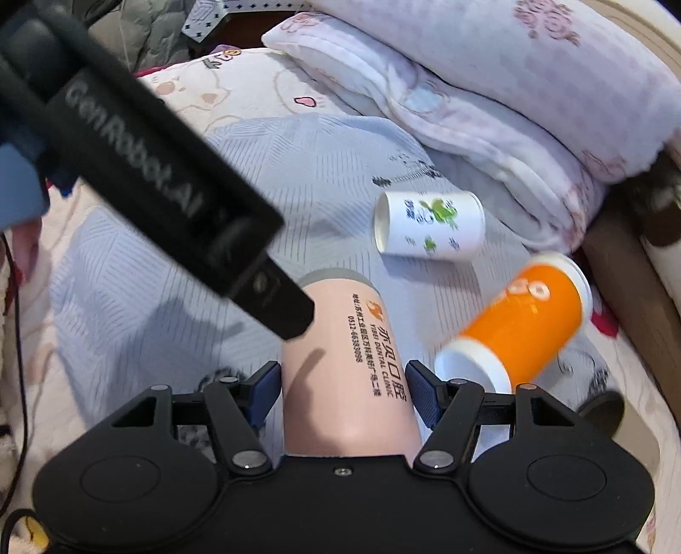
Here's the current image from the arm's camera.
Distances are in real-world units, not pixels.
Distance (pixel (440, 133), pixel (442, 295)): 23.8 centimeters
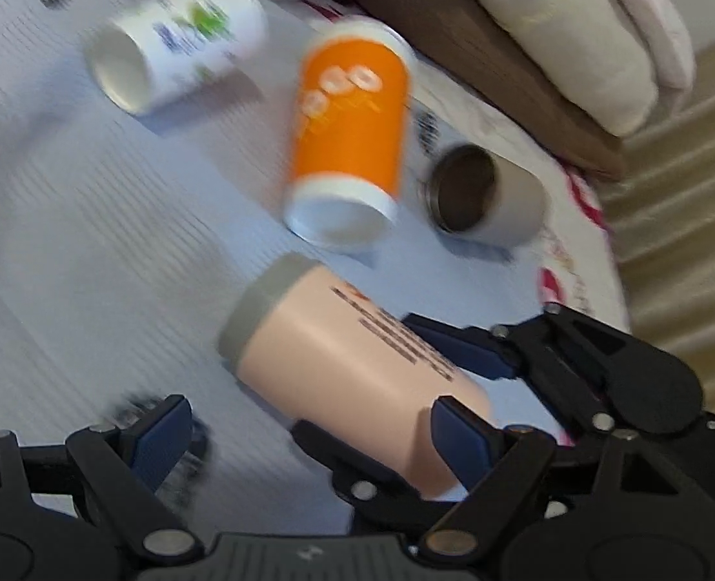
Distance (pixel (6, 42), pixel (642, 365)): 34.3 centimeters
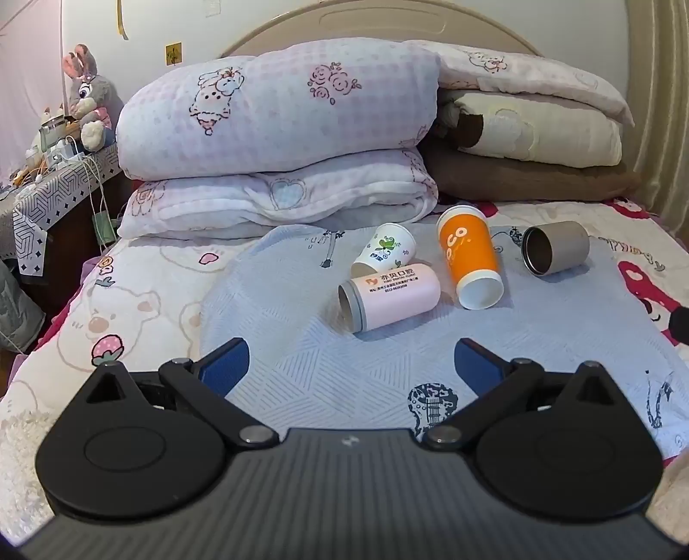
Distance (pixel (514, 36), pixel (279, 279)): 109.9 centimeters
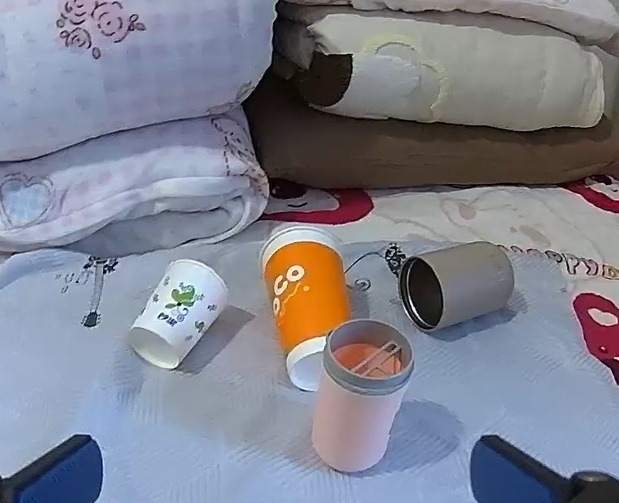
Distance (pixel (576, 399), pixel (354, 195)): 43.8 centimeters
